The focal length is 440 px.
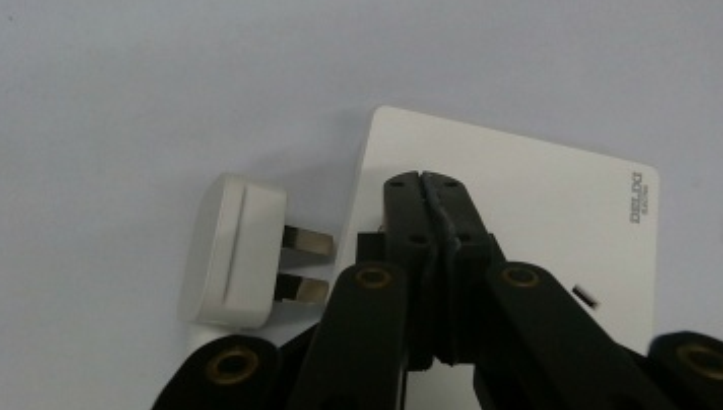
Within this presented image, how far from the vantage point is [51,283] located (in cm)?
13.2

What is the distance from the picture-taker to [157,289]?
5.22 inches

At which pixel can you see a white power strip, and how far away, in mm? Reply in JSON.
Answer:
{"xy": [539, 208], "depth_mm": 117}

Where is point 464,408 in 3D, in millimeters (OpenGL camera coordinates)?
(25, -50, -105)

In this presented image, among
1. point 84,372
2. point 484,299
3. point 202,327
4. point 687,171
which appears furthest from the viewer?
point 687,171

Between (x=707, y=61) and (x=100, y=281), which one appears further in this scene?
(x=707, y=61)

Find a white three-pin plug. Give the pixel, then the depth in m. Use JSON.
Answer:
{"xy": [236, 254], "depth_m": 0.102}

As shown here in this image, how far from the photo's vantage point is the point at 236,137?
144 mm

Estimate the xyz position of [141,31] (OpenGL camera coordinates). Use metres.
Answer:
(-0.073, 0.058, -0.151)

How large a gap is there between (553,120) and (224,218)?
4.52 inches

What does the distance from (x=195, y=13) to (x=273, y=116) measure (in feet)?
0.153

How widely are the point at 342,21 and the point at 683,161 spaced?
132mm

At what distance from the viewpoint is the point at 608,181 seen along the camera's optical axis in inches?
4.72

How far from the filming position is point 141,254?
0.135 metres

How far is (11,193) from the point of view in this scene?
13.7cm

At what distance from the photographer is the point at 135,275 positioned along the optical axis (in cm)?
13.3

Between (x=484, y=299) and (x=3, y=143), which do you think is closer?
(x=484, y=299)

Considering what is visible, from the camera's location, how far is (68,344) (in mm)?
128

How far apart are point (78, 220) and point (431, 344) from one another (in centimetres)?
11.4
